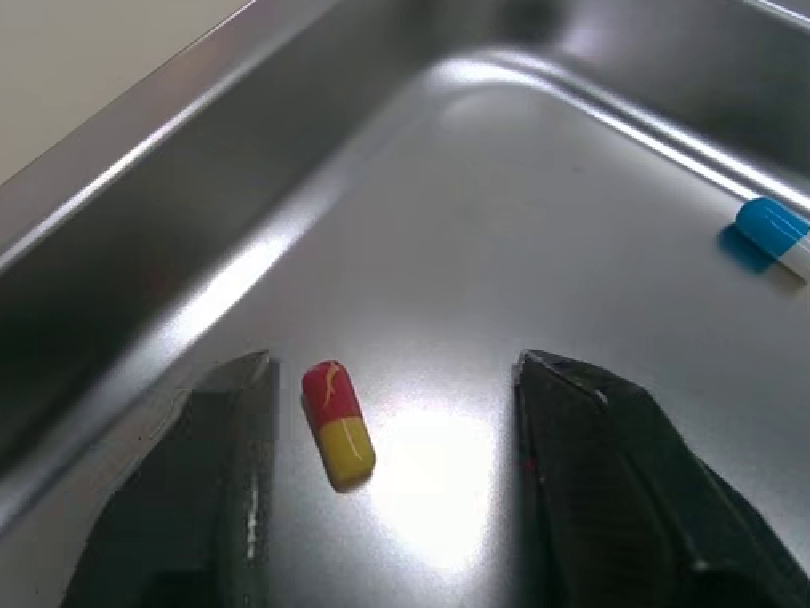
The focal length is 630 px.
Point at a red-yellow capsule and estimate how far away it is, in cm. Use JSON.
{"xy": [336, 420], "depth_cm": 9.4}
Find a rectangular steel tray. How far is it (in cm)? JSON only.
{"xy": [468, 148], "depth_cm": 13.0}
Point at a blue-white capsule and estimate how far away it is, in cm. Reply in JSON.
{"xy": [770, 224], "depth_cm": 10.8}
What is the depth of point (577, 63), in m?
0.13
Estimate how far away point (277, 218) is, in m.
0.12
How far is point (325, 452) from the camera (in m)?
0.10
